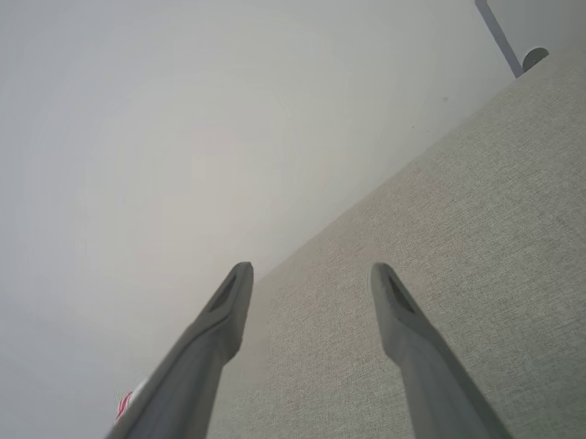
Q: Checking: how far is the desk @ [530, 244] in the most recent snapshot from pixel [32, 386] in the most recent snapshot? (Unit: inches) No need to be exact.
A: 52 in
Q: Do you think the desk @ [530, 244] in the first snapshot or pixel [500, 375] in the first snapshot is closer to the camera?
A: pixel [500, 375] in the first snapshot
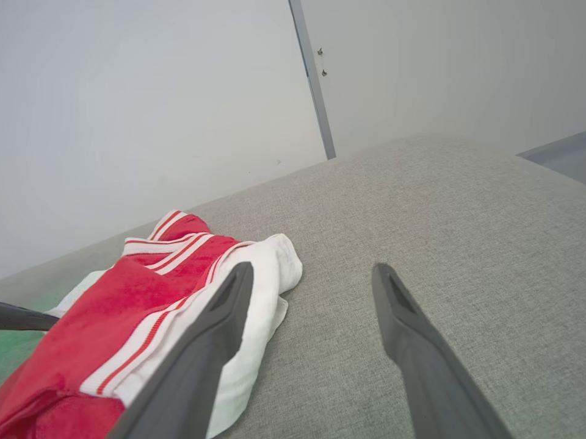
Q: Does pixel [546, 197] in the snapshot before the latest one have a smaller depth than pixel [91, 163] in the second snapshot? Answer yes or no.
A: yes
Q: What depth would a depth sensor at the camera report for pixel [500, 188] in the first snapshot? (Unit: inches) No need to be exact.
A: 9 in
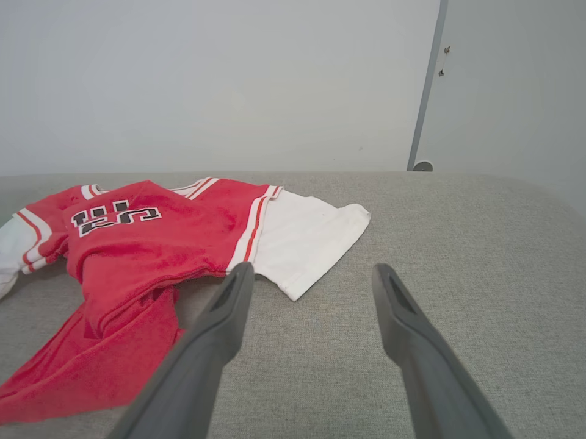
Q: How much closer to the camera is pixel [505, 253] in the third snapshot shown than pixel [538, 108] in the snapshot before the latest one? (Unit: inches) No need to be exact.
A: 18 in
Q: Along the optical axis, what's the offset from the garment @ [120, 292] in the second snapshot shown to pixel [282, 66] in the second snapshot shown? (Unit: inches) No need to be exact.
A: 13 in
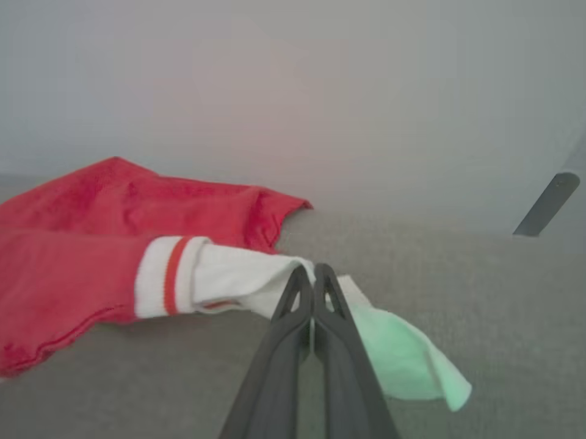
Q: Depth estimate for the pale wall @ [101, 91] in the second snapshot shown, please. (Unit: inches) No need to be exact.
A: 20 in
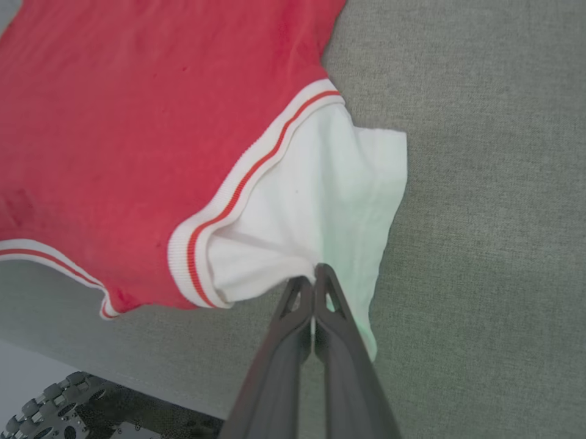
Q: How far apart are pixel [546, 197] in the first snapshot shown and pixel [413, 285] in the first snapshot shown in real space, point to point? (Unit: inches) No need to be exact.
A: 4 in
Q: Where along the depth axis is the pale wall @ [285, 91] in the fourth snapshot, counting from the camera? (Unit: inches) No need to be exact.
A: 14 in
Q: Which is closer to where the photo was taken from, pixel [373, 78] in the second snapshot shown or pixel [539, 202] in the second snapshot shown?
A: pixel [539, 202] in the second snapshot shown
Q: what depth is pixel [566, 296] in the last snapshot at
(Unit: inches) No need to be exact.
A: 6 in
